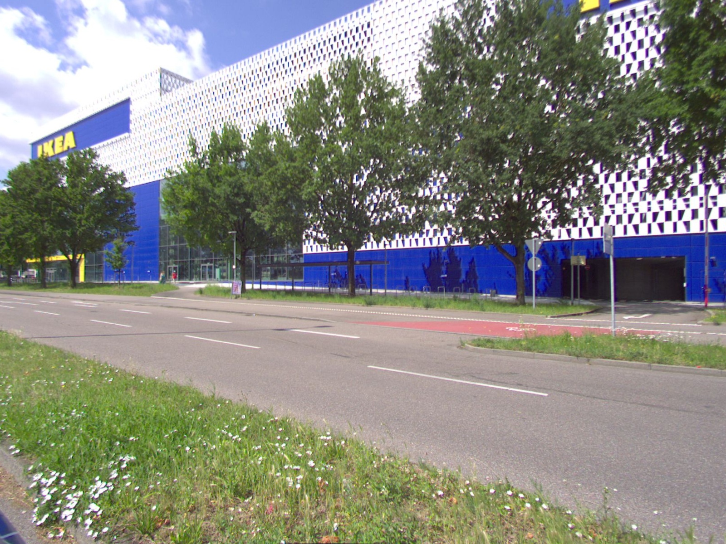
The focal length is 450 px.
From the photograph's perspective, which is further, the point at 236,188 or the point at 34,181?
the point at 34,181

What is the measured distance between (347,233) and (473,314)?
36.0 ft

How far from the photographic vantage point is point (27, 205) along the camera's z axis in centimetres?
4428

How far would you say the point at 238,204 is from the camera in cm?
3303

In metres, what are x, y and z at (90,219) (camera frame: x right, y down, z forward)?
(-29.76, -5.56, 47.37)

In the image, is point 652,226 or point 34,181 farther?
point 34,181

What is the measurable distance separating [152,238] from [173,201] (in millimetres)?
34788

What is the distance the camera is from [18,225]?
4370 centimetres

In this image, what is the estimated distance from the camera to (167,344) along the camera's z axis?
10.0m

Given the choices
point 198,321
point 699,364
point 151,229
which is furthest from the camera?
point 151,229

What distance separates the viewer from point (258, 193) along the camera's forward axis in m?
34.1

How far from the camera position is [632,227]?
3373 cm

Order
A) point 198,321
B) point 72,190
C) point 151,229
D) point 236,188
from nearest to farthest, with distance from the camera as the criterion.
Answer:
point 198,321 < point 236,188 < point 72,190 < point 151,229

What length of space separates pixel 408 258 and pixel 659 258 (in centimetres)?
1943

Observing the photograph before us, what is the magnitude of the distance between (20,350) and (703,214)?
37.5m

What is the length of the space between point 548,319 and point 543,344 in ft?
25.8

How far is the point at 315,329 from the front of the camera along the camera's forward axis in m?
14.9

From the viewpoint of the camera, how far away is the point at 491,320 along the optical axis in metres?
18.3

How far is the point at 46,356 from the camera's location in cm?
688

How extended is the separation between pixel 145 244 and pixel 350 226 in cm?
5174

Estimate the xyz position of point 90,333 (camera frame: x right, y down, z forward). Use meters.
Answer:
(-7.28, 1.60, 11.61)

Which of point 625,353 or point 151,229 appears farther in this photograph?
point 151,229

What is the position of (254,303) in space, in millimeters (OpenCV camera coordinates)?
(-6901, 1950, 28252)
